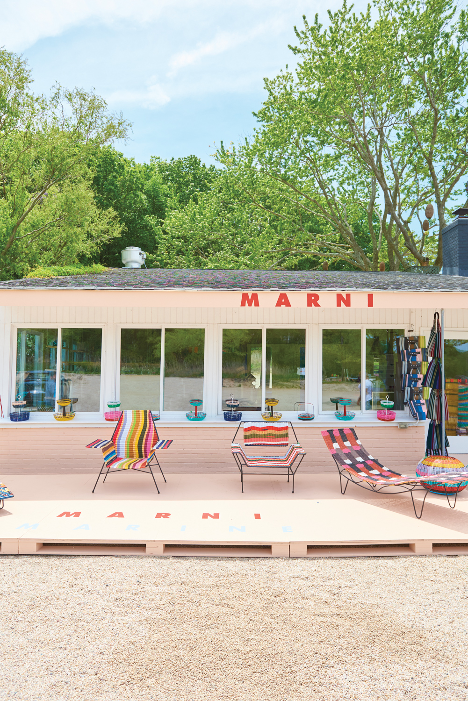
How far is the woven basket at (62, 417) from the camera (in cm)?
780.9
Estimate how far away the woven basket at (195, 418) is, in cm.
791.8
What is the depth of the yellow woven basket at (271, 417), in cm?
812.5
